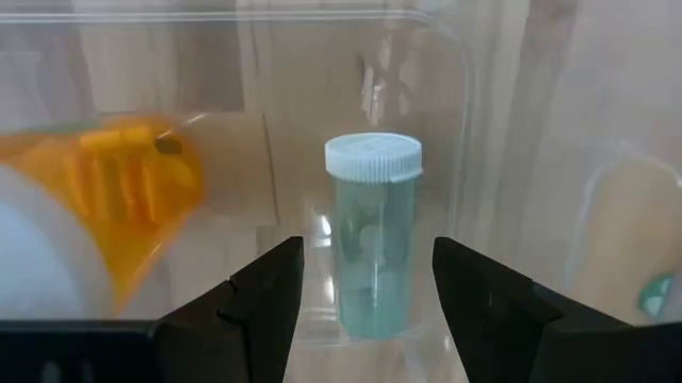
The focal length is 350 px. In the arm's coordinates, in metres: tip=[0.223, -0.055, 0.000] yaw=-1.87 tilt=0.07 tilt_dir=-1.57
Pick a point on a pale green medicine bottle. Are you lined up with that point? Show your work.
Pale green medicine bottle: pixel (373, 160)
Spot straight below the gripper: (373, 249)
Gap right in the picture ≈ -0.001 m
Gap up in the picture ≈ 0.031 m
Picture right, in the arm's axes = (cos(yaw), sin(yaw)) = (cos(-1.87), sin(-1.87)) = (-0.295, -0.956)
Picture up, in the arm's axes = (-sin(yaw), cos(yaw)) = (0.956, -0.295)
Move = gap right × picture right + gap up × picture up = -0.001 × (-0.295, -0.956) + 0.031 × (0.956, -0.295) = (0.030, -0.008) m
New position = tip + move = (0.223, -0.055) + (0.030, -0.008) = (0.253, -0.063) m
Length of the move = √(0.030² + (-0.008)²) = 0.031 m
Lined up (within 0.02 m)? 0.031 ≥ 0.02, so no
